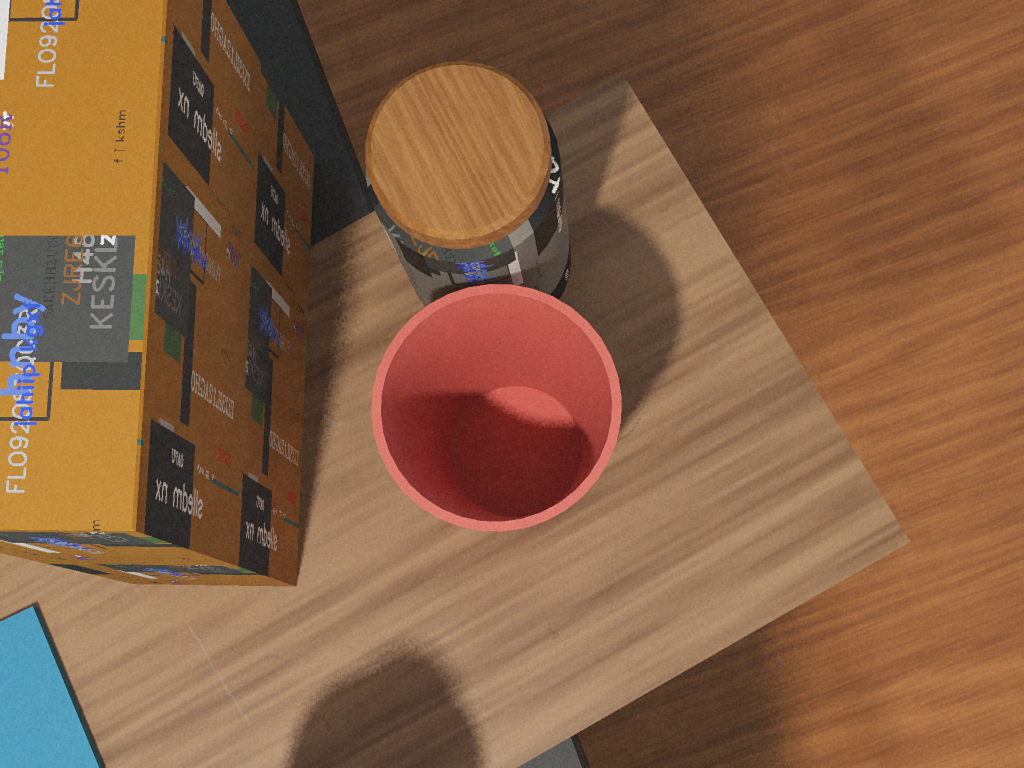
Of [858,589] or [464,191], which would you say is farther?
[858,589]

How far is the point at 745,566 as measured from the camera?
615 mm

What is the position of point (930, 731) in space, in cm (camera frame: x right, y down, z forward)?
(31.6, 26.3, 126.8)

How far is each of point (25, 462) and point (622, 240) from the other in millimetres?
284

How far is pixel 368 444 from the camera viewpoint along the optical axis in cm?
63.2

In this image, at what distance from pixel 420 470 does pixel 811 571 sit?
15.4 centimetres

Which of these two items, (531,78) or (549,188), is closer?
(549,188)

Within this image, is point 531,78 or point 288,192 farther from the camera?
point 531,78

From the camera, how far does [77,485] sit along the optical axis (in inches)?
16.49

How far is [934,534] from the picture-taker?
4.249ft

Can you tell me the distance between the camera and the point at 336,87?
1393 millimetres

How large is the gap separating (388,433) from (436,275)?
5.4cm

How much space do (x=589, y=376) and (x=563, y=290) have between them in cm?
7.8

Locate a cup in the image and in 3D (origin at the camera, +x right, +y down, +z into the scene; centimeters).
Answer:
[496, 407], at (-0.6, 0.9, 62.7)

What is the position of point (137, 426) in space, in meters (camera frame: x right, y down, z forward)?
(-0.094, 0.011, 0.421)

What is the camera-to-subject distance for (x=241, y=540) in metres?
0.533

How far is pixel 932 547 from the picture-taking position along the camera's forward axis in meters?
1.293

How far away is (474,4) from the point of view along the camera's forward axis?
1399 millimetres
